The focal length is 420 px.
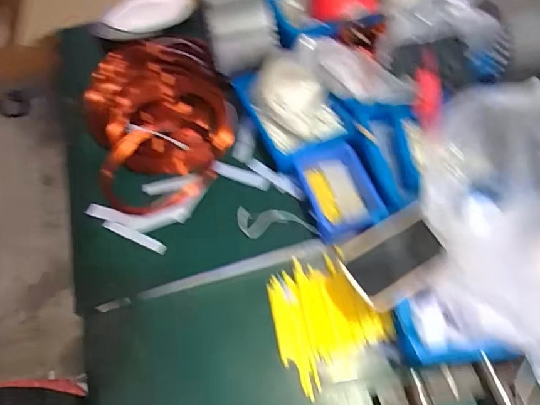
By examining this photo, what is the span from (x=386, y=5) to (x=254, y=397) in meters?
0.786

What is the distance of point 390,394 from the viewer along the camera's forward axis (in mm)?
546

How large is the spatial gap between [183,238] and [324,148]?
28.0 centimetres

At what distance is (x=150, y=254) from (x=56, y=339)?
0.984m

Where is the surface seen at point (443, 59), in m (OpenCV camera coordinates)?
(0.289, -0.240, 0.708)

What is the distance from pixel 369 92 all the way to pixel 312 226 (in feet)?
0.776

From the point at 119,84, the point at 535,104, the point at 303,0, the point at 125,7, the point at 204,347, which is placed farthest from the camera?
the point at 125,7

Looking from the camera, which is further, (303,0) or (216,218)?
(303,0)

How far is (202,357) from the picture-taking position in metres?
0.700

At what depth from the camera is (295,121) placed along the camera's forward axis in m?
0.733

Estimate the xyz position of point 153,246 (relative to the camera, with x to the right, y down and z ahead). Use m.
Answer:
(-0.190, 0.071, 0.677)

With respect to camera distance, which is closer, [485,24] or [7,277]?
[485,24]

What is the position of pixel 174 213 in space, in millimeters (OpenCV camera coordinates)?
(-163, 19, 704)

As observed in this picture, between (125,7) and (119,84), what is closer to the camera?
(119,84)

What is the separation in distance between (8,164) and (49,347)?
0.901 meters

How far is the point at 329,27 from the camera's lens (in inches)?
31.23

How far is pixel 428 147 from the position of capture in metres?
0.567

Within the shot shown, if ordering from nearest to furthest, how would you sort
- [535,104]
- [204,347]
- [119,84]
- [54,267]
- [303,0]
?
[535,104], [204,347], [119,84], [303,0], [54,267]

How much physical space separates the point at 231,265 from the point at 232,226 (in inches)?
2.57

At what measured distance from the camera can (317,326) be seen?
1.957 feet

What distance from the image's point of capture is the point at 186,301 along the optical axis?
2.159 feet

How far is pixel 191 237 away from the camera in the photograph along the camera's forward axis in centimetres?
68.1

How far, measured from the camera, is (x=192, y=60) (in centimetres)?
84.2
